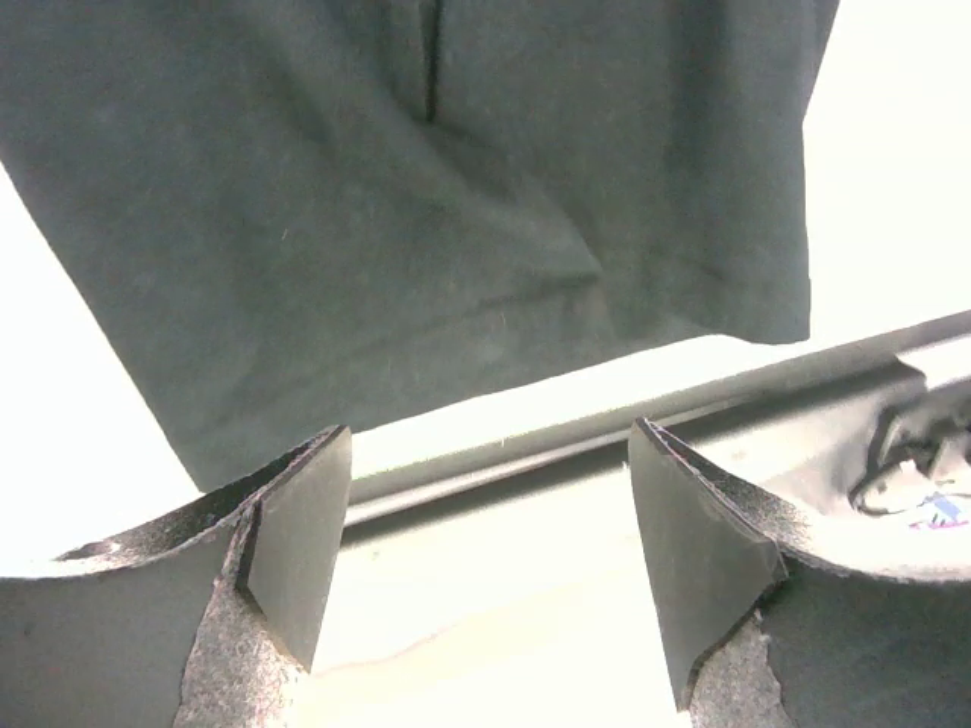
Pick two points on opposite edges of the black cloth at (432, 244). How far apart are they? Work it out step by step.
Real span ≈ 25.4 cm
Endpoints: (50, 244), (806, 244)
Span in the image = 806 - 50 = 756 px
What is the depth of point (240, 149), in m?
0.159
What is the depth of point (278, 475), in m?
0.108
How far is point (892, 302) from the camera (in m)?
0.279
